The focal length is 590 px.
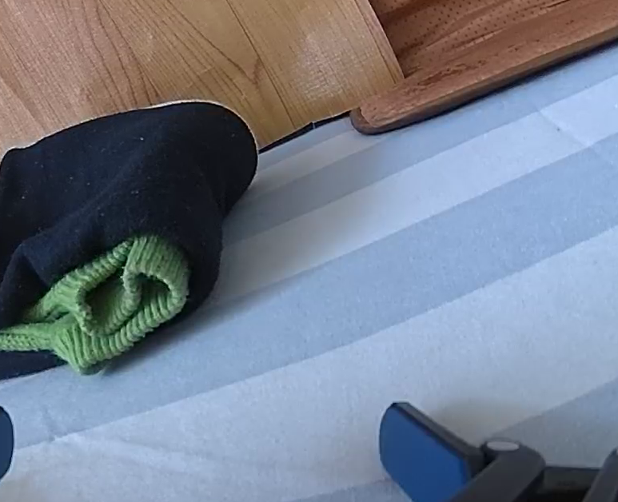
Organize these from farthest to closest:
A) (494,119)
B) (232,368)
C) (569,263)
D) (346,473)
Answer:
(494,119) > (232,368) > (569,263) > (346,473)

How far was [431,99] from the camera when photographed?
1.158 feet

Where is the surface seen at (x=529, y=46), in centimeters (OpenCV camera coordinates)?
(15.0, -13.3, 36.1)

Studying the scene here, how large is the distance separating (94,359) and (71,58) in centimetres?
31.0

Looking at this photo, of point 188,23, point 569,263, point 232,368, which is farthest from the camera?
point 188,23

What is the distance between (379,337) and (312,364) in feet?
0.083

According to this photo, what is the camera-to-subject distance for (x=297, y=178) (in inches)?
14.55

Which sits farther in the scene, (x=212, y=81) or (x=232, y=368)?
(x=212, y=81)

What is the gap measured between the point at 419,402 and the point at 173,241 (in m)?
0.132

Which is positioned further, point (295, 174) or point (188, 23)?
point (188, 23)

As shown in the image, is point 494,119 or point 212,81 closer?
point 494,119

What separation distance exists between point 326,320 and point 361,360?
0.104 feet

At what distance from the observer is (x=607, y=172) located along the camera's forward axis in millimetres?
222

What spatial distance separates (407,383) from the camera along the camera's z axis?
0.591 ft

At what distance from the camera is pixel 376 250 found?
0.830ft

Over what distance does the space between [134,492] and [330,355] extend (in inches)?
3.25

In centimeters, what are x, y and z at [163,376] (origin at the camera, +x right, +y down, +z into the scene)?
(-6.0, 5.2, 24.1)

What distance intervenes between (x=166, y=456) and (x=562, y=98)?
0.260m

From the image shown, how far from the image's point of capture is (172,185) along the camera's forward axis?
0.877 feet

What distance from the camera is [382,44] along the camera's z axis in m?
0.438

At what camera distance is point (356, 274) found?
0.246 m

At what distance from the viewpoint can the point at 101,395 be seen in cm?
24.9

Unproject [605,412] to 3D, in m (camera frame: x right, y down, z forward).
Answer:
(0.078, 0.039, 0.137)
